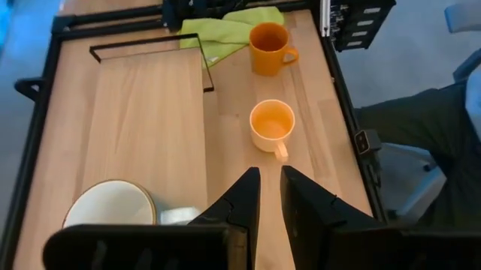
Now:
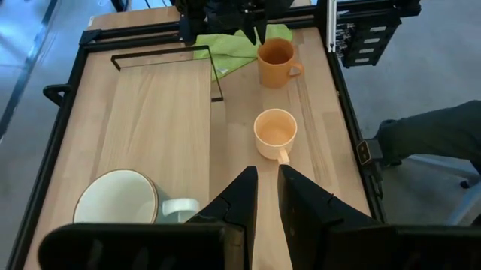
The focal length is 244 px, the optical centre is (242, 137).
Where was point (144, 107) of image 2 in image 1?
[130, 103]
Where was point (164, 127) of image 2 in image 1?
[153, 124]
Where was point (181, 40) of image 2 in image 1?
[165, 25]
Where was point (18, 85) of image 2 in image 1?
out of view
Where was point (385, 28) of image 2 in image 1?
[379, 9]
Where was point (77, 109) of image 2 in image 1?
[55, 105]
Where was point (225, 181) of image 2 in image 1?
[221, 177]
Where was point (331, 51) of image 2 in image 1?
[324, 35]
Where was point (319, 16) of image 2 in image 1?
out of view
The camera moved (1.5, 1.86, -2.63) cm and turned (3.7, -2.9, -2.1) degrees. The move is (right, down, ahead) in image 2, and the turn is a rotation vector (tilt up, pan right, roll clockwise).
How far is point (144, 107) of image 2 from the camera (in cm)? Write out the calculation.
In image 1: (130, 103)
Lens distortion: small
Without the rotation = (130, 103) rotated by (-3.7, 2.9, 2.1) degrees = (146, 116)
Disparity in y = 116 - 107 = 9 px, too small to triangulate
Depth ≈ 46.4 cm
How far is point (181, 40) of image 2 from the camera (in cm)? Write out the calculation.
In image 1: (165, 25)
Lens distortion: small
Without the rotation = (165, 25) rotated by (-3.7, 2.9, 2.1) degrees = (184, 43)
Disparity in x = 184 - 181 = 3 px, too small to triangulate
Depth ≈ 73.9 cm
